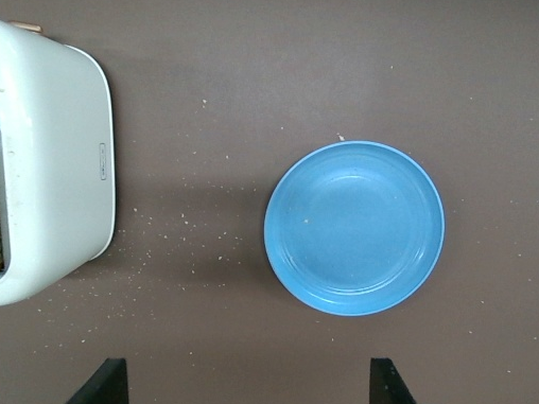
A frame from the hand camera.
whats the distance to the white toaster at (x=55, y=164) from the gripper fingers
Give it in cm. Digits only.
25.0

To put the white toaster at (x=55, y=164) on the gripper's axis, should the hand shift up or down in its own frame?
up

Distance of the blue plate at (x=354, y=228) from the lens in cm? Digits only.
47.0

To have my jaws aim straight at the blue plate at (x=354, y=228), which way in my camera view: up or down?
up

